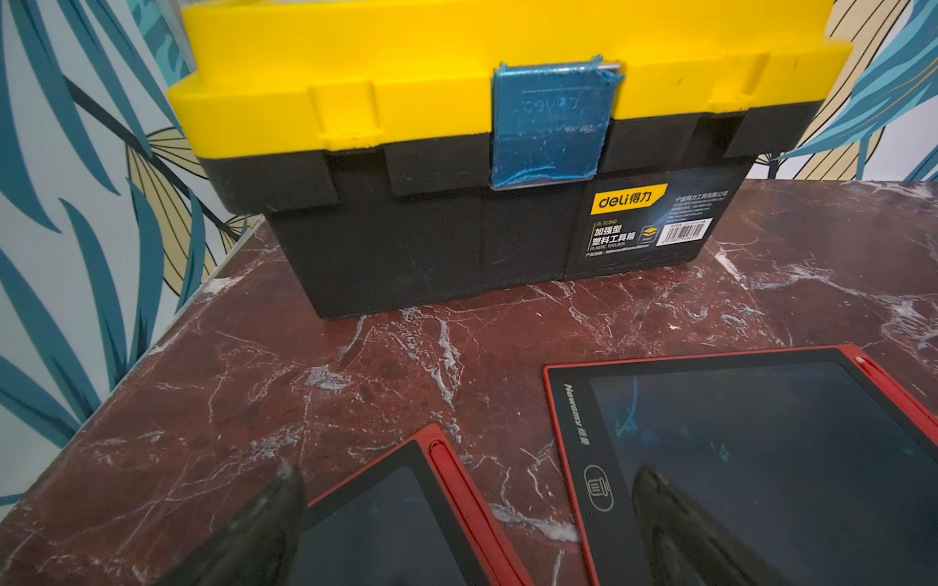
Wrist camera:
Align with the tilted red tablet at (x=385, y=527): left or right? Pretty sure it's left.
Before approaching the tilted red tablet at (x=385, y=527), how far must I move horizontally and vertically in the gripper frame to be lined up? It's 1.6 in to the left and 3.3 in down in the gripper's frame.
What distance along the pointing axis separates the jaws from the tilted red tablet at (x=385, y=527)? Close to 1.3 in.
